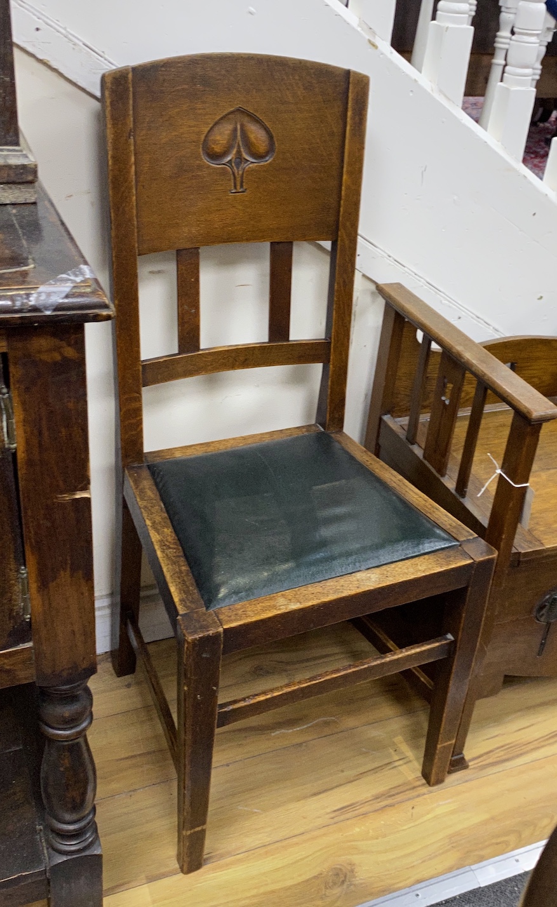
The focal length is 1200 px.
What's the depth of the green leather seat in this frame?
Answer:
1.77 meters.
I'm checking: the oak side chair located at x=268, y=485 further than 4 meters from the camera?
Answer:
No.
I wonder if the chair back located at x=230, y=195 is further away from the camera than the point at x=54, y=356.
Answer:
Yes.
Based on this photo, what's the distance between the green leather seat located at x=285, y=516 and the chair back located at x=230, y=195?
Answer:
0.49 meters.
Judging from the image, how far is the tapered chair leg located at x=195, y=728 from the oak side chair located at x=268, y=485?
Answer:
0.38 meters.
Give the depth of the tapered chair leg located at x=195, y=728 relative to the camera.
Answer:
1.66 meters.
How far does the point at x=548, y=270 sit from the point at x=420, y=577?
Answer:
0.77 meters.
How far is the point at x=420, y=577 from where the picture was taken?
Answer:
1.71 meters.
